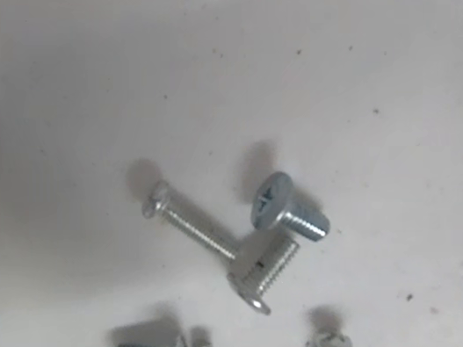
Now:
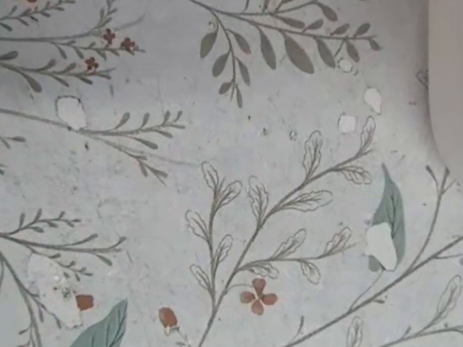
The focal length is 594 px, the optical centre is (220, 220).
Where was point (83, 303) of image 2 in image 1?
out of view
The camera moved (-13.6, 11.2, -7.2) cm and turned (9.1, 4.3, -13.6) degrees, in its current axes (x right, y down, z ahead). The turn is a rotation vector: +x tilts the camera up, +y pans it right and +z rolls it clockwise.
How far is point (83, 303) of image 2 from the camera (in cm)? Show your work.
In image 1: out of view, so can't triangulate
Estimated depth ≈ 21.0 cm
